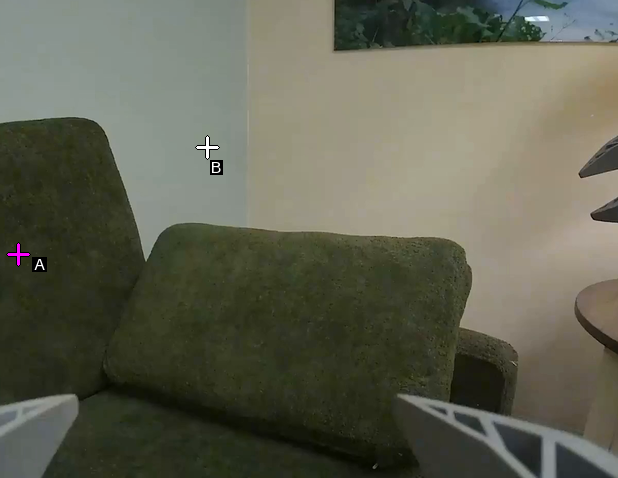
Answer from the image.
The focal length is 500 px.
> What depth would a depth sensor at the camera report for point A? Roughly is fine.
0.6 metres.
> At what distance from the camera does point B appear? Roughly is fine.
1.6 metres.
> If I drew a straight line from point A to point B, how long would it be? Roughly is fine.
1.1 metres.
